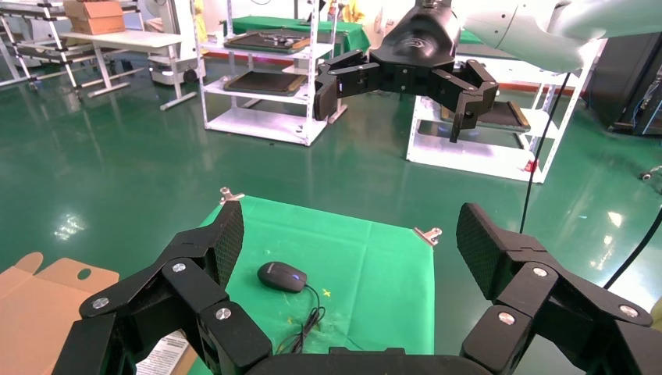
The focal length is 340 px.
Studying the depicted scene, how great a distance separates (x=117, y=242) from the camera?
5.835 feet

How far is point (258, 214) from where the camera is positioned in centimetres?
92.0

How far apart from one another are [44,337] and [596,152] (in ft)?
11.709

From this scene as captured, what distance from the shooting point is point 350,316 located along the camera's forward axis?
0.670 m

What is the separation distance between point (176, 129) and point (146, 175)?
764mm

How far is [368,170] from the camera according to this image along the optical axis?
250.3cm

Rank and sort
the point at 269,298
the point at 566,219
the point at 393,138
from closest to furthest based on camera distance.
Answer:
the point at 269,298, the point at 566,219, the point at 393,138

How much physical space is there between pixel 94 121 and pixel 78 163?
795 mm

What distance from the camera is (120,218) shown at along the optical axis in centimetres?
193.4

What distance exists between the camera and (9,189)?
210.5cm

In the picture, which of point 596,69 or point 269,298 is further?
point 596,69

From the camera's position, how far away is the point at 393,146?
9.343 ft

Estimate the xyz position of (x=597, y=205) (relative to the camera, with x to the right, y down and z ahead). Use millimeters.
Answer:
(1719, 87, 2176)

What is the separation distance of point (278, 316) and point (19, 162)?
275.6 cm

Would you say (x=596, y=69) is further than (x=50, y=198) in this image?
Yes

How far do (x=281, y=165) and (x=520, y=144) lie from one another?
6.777 ft

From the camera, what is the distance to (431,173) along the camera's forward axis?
2512mm

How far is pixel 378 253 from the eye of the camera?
0.826 metres

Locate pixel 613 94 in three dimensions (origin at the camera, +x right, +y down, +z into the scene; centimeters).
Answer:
(270.1, -93.7, 323.0)

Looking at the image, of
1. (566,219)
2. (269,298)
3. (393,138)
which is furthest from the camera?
(393,138)

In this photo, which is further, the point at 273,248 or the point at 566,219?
the point at 566,219

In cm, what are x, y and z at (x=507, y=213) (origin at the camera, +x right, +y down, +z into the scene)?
(110.7, 13.8, 212.8)

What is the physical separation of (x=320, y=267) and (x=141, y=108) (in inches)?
128.59
